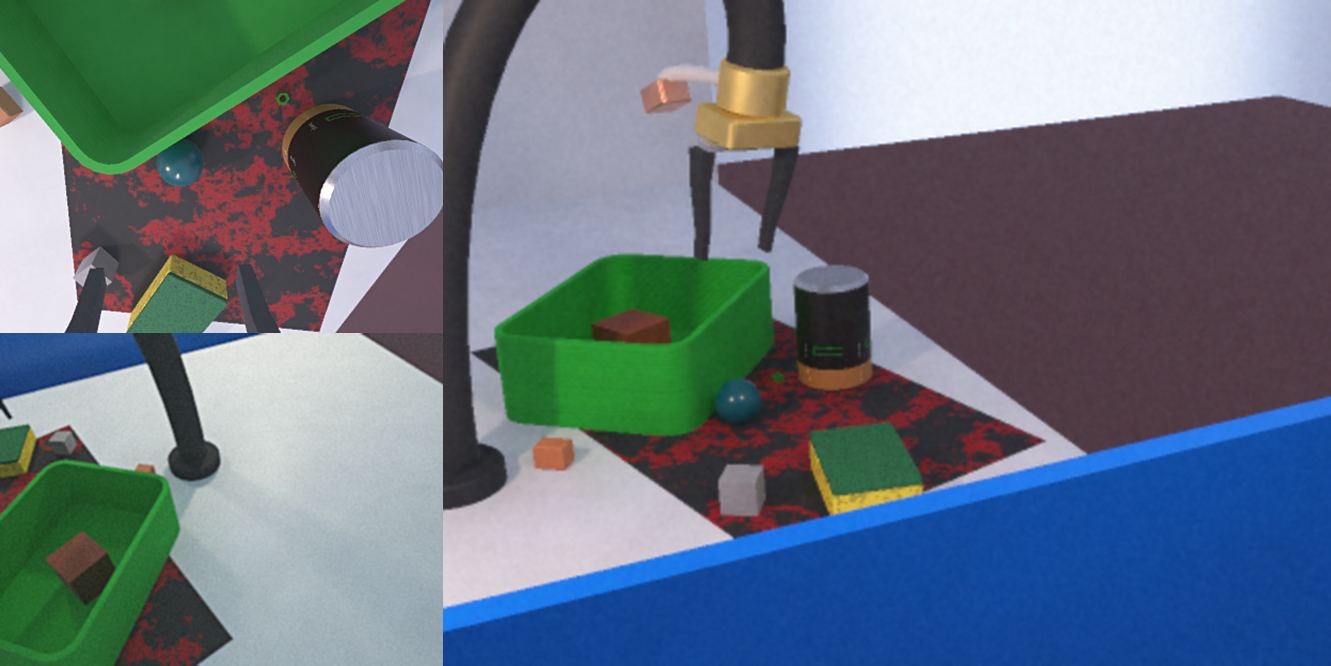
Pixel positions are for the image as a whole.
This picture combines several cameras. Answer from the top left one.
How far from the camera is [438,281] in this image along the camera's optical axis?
4.786 ft

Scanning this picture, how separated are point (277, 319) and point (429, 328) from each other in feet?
5.242

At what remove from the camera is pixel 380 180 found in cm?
19.0

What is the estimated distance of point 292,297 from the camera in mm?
371

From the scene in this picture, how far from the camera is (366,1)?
0.191 m

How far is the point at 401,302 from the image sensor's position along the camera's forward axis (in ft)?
4.928

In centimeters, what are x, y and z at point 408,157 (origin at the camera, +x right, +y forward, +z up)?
(10.3, 18.5, 0.5)

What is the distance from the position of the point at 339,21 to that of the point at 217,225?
0.216 metres

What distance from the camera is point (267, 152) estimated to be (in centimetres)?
29.8

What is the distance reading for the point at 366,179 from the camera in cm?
18.9

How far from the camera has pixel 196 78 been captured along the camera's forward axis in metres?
0.264

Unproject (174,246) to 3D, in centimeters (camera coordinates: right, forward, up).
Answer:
(-5.4, 33.5, -8.8)
